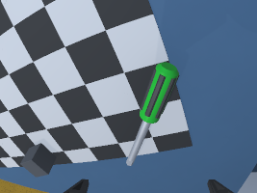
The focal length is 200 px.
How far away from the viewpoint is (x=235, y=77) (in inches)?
6.70

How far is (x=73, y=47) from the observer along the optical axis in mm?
174

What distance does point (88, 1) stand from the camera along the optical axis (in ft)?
0.490

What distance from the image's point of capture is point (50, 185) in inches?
13.29

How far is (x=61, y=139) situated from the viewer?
248mm

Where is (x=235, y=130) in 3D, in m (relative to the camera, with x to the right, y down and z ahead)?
(0.121, 0.038, 0.205)

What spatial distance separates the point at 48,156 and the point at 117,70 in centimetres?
16.7

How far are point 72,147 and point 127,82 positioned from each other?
0.126m

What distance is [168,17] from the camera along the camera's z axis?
151 millimetres

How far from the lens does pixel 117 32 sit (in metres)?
0.162

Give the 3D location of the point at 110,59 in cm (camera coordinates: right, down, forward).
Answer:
(-1.6, -3.3, 17.6)

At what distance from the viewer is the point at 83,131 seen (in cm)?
23.3
